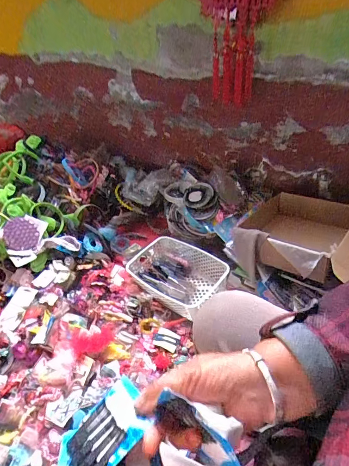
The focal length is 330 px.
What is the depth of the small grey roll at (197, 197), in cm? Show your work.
Endpoints: (183, 195), (214, 195)
Physical size ~ 10.4 cm
Size in pixels = 214 - 183 = 31 px
Depth = focal length * physical size / size in pixels = 330 * 10.4 / 31 = 110.7 cm
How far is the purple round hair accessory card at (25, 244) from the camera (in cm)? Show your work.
Endpoints: (25, 215), (25, 265)
Physical size ~ 15.3 cm
Size in pixels = 265 - 215 = 50 px
Depth = focal length * physical size / size in pixels = 330 * 15.3 / 50 = 101.0 cm
